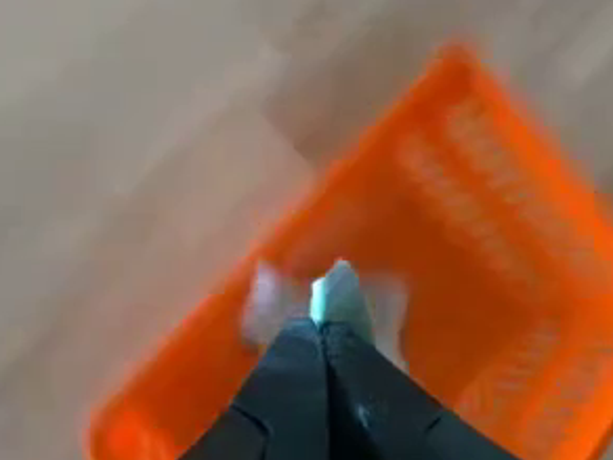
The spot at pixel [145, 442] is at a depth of 16 centimeters.
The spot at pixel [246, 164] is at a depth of 23 centimeters.
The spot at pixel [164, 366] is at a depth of 16 centimeters.
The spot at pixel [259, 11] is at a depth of 24 centimeters.
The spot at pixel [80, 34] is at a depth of 22 centimeters.
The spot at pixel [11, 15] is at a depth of 21 centimeters.
